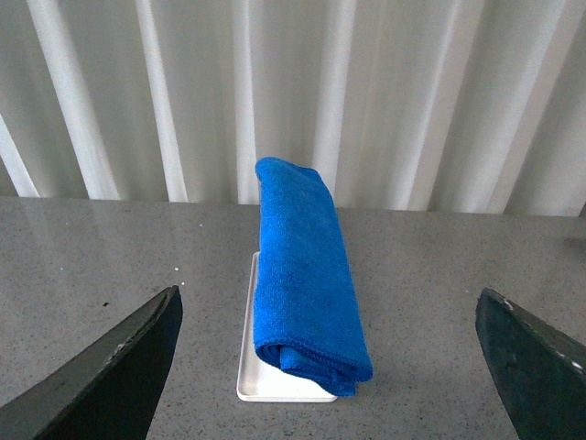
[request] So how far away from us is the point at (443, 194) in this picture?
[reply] 750 mm.
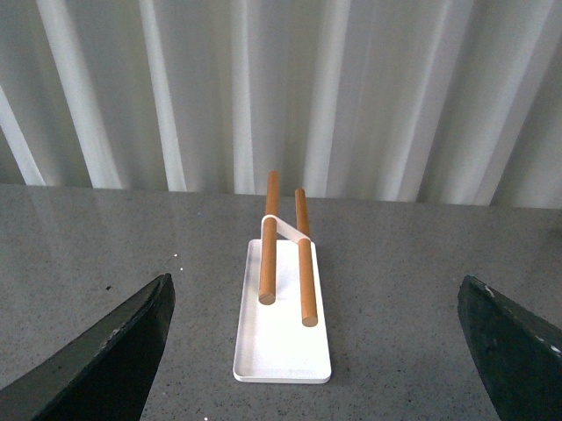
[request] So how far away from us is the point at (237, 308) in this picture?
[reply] 460 mm.
